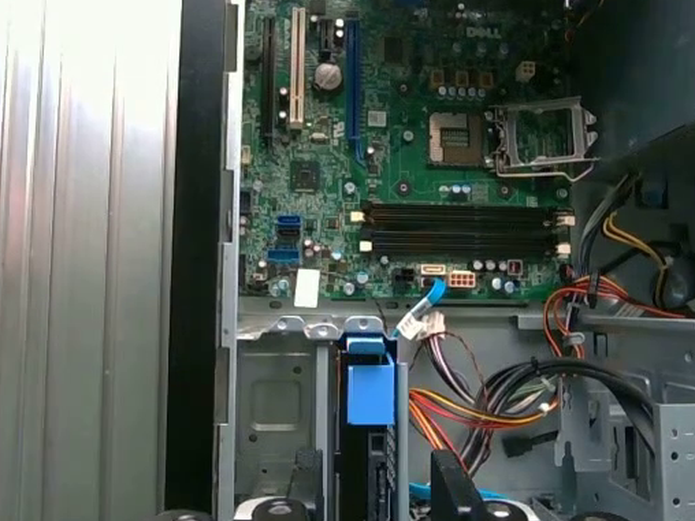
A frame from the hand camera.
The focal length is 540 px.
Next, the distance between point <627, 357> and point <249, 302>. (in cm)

I get 24.6 centimetres.

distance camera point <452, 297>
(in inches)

Approximately 15.3 inches.

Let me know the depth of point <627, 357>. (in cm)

It's 32.8 centimetres away.

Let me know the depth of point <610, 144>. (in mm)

359 millimetres or so.

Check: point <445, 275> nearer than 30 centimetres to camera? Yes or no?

No

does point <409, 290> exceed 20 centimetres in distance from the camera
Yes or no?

Yes

